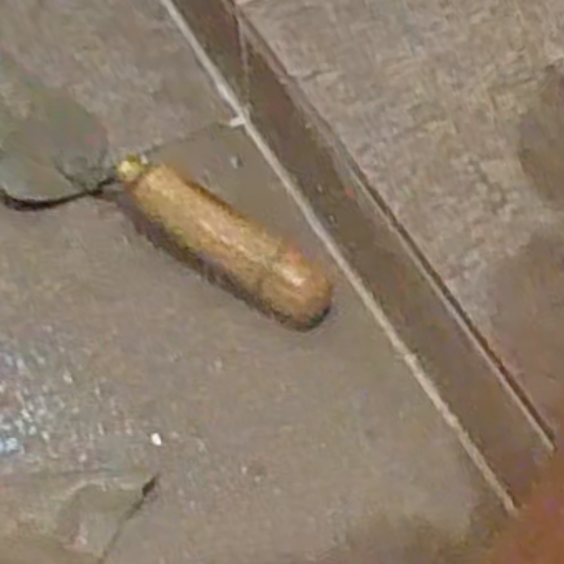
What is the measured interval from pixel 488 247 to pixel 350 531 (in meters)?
0.154

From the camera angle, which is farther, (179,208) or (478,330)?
(179,208)

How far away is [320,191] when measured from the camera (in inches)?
23.38

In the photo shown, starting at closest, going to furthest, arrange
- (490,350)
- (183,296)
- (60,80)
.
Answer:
1. (490,350)
2. (183,296)
3. (60,80)

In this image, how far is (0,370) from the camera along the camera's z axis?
0.582m

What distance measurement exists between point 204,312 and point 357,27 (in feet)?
0.557

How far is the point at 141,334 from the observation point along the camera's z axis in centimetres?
59.7

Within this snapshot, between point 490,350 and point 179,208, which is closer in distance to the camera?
point 490,350

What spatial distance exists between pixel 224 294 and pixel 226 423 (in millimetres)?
76

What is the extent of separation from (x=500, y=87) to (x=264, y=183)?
149 mm

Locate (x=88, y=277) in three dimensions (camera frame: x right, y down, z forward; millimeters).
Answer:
(-103, -2, 615)

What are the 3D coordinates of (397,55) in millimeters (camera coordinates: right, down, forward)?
(60, -117, 591)

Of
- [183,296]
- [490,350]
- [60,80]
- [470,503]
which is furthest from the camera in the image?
[60,80]

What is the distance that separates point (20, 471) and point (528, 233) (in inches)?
10.65

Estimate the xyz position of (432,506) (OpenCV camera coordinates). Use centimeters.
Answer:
(7.5, 11.2, 54.8)

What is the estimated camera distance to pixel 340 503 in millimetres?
552

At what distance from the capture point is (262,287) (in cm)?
59.2

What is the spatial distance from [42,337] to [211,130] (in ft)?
0.535

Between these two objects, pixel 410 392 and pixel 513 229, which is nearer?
pixel 513 229

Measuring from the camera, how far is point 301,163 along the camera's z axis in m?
0.604

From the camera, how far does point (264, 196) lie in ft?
2.149

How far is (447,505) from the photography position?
0.549 meters

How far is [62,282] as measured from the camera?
0.613 m
